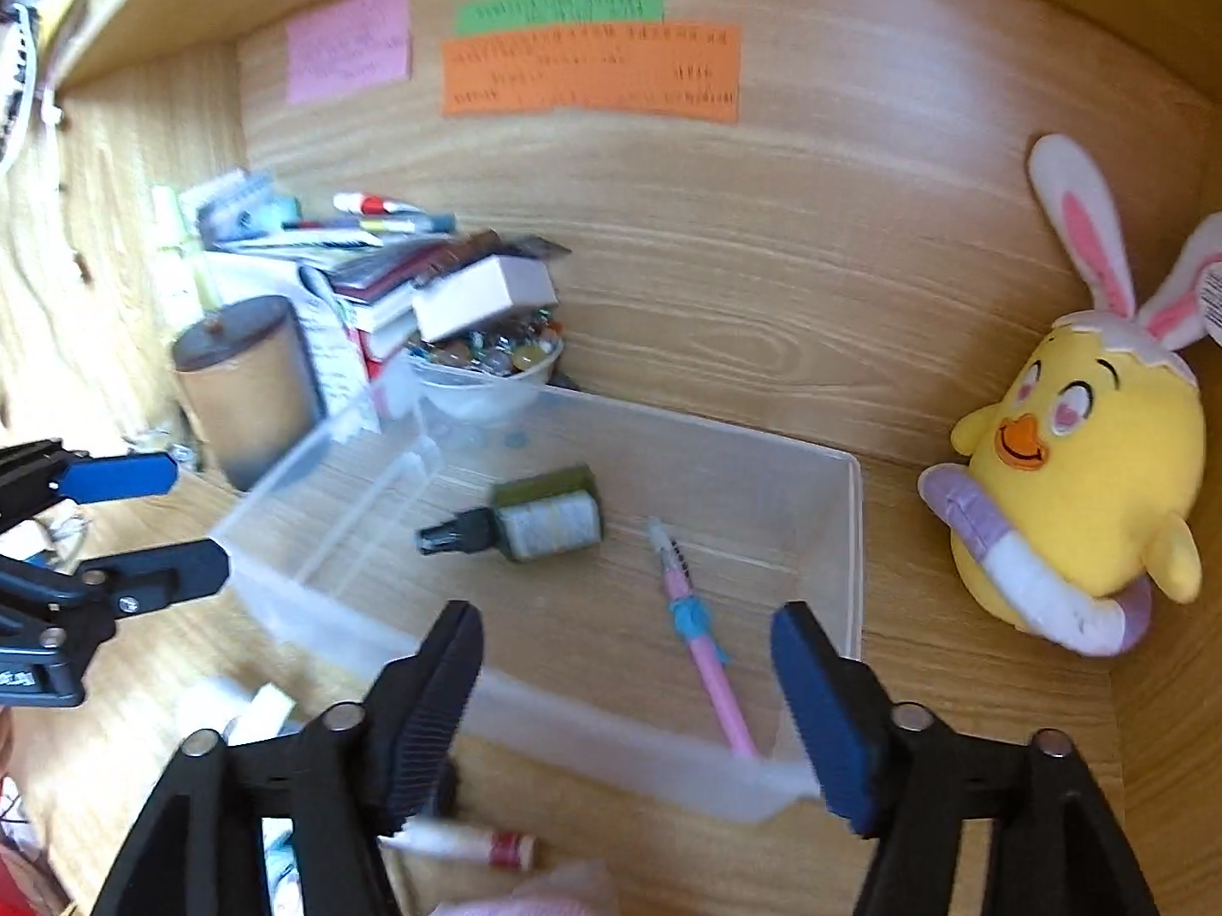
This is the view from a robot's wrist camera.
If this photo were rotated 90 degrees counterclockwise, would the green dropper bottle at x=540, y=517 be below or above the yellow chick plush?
below
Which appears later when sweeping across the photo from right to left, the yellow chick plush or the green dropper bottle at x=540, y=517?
the green dropper bottle
